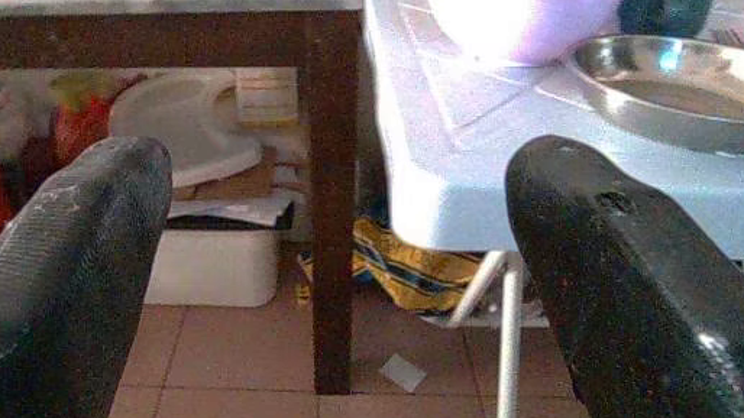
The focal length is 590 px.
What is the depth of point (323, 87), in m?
0.684
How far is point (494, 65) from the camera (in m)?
0.421
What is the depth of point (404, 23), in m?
0.528
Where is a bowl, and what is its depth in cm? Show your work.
Location: (513, 12)
Edge pixels: (433, 11), (615, 11)
Size in pixels = 615 - 433 = 182 px
Actual size ~ 11.8 cm
Distance = focal length * actual size / size in pixels = 590 * 11.8 / 182 = 38.3 cm
